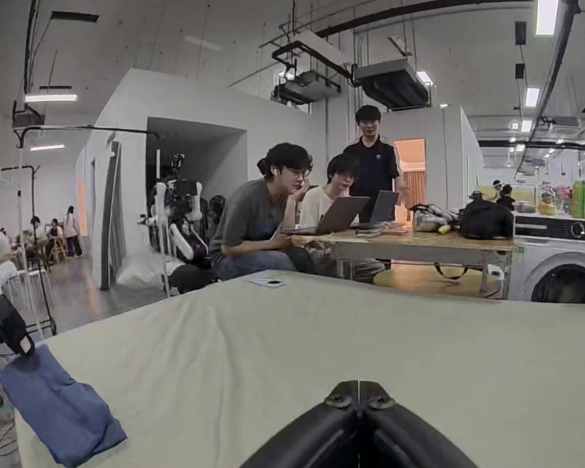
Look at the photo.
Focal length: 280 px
The depth of the surface at (x=247, y=369) is 1.6 ft.
Seen from the camera, the surface at (x=495, y=290) lies at a depth of 3.4 ft.
The depth at the surface at (x=237, y=109) is 16.0 ft.
Between the surface at (x=145, y=175) and the surface at (x=463, y=277), the object deeper in the scene is the surface at (x=145, y=175).
